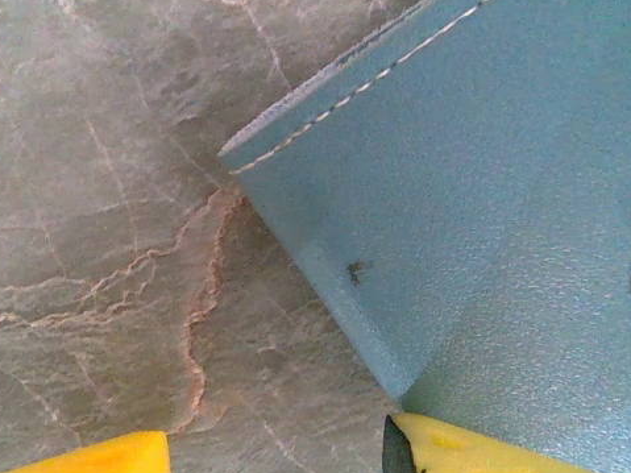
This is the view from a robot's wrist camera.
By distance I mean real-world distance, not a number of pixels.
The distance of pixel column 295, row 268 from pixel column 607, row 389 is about 5.5 cm.
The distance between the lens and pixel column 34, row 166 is 8.2 cm.
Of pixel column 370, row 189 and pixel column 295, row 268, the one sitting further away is pixel column 295, row 268.
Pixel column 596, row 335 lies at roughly 8.3 cm from the camera.
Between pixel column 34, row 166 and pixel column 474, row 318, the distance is 7.4 cm.
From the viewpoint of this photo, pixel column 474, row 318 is 8.0 cm away.
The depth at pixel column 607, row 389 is 8.7 cm.
